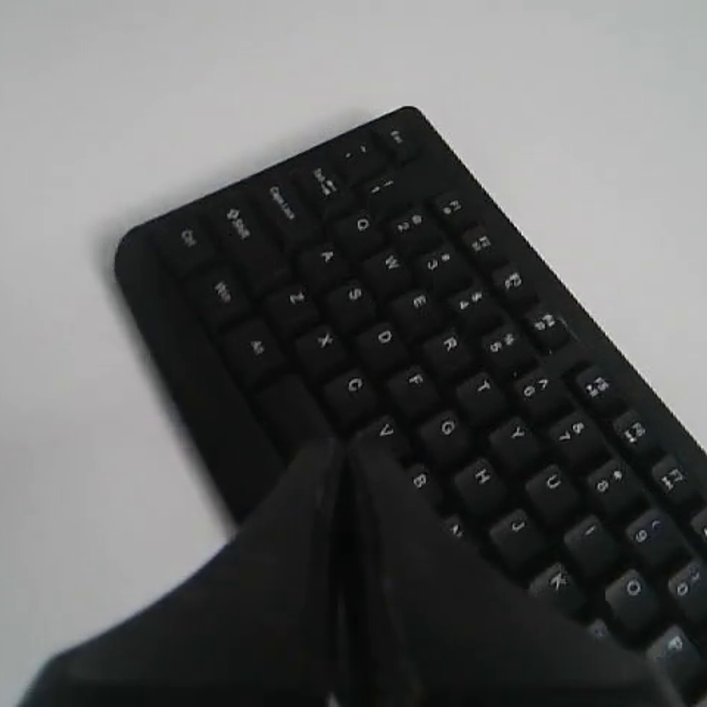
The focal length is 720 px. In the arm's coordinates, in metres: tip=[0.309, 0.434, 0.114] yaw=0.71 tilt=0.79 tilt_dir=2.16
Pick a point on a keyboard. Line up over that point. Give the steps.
Keyboard: pixel (349, 295)
Where the gripper would land: (281, 588)
Gap right in the picture ≈ 0.019 m
Gap up in the picture ≈ 0.097 m
Picture right, in the arm's axes = (cos(yaw), sin(yaw)) = (cos(0.71), sin(0.71)) = (0.758, 0.652)
Picture up, in the arm's axes = (-sin(yaw), cos(yaw)) = (-0.652, 0.758)
Move = gap right × picture right + gap up × picture up = 0.019 × (0.758, 0.652) + 0.097 × (-0.652, 0.758) = (-0.049, 0.086) m
Target = tip + move = (0.309, 0.434) + (-0.049, 0.086) = (0.260, 0.520) m
Length of the move = √((-0.049)² + 0.086²) = 0.099 m
Lined up already (within 0.02 m)? 0.099 ≥ 0.02, so no
